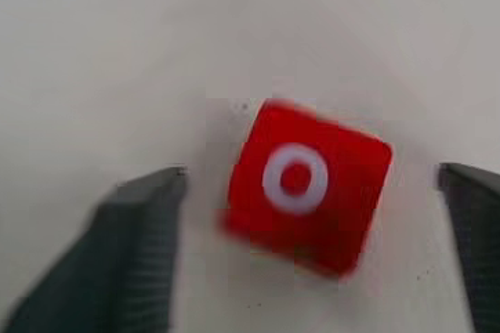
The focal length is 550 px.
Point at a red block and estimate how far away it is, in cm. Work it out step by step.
Position in the image: (308, 177)
Edges: (238, 161), (371, 215)
Apparent span = sqrt((371 - 238)^2 + (215 - 161)^2) = 144 px
Physical span: about 3.1 cm
Depth = focal length * physical span / apparent span = 550 * 3.1 / 144 = 11.8 cm
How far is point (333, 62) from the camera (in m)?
0.153
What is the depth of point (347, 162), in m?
0.119
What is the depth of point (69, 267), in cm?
7.0
